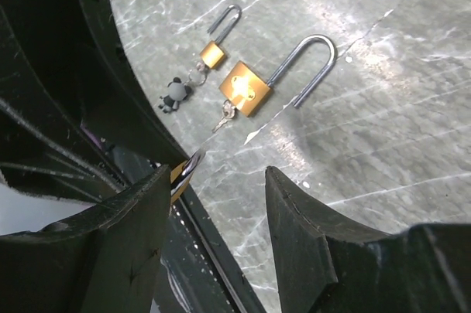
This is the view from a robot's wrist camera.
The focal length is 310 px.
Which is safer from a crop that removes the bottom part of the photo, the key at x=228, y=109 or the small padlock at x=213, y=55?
the small padlock
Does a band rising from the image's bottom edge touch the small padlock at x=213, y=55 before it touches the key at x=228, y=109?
no
